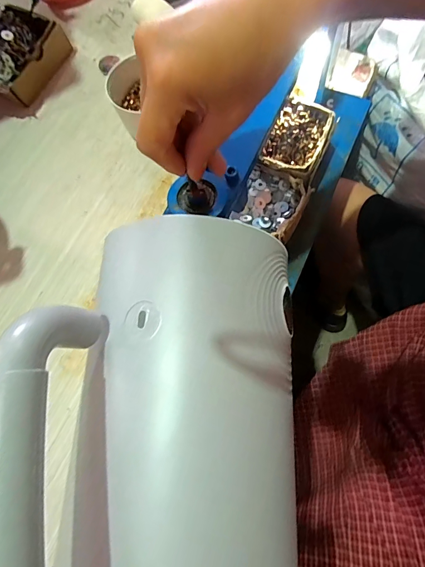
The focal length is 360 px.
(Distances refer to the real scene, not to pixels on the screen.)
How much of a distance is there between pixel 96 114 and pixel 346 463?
0.615 metres

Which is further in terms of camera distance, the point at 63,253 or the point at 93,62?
the point at 93,62

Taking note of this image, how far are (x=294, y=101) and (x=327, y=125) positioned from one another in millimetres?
61

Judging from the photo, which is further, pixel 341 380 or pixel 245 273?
pixel 341 380

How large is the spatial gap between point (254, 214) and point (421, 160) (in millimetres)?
317

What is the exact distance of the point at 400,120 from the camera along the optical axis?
565 mm

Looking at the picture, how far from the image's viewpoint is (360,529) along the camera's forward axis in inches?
15.36

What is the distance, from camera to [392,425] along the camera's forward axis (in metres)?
0.464

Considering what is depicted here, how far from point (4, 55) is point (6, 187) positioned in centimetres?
18.5

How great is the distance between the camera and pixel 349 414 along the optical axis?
1.848 feet

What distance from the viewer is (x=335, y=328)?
110.6cm

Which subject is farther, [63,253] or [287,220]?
[63,253]

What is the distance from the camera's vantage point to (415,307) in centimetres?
52.4

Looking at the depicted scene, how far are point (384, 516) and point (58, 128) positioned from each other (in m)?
0.677

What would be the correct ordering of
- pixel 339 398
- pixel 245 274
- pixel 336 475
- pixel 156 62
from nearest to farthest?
1. pixel 156 62
2. pixel 245 274
3. pixel 336 475
4. pixel 339 398

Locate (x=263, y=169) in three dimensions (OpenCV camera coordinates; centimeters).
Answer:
(6.6, -14.8, 45.0)

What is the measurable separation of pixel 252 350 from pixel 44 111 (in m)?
0.554

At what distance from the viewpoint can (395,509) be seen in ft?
1.338

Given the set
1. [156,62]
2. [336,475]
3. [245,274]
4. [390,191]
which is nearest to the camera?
[156,62]

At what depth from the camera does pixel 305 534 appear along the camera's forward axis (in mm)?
390

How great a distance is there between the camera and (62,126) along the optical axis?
57.1 centimetres

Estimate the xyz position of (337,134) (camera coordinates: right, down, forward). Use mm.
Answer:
(184, -220, 502)

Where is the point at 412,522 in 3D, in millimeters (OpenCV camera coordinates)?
(217, 256, 396)
